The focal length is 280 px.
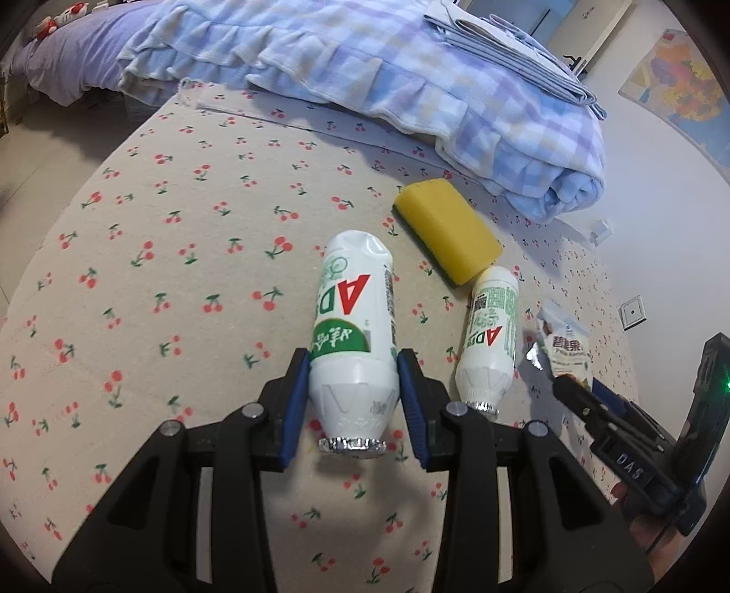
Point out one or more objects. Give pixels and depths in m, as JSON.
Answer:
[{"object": "light bottle", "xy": [353, 337], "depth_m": 0.105}]

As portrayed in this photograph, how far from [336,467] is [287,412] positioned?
6.9 centimetres

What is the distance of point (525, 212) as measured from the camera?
0.959 ft

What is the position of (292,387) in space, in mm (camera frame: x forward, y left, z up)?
(85, 20, -32)

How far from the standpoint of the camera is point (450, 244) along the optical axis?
0.19 m

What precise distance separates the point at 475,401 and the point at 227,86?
1.170ft

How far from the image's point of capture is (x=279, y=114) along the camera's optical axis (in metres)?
0.23

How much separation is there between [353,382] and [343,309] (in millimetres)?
31

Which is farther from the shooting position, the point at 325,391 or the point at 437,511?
the point at 437,511

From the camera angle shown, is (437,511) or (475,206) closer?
(437,511)

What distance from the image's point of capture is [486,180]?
277 millimetres

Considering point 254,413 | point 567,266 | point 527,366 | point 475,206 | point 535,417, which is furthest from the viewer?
point 567,266

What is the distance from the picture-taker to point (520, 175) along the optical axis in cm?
24.8

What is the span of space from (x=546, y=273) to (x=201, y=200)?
365 mm

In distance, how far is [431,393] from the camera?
84 mm

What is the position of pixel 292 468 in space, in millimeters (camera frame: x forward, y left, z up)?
(111, 29, -86)

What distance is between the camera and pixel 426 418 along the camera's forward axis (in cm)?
7.2

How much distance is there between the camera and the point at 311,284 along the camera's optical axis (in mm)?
165
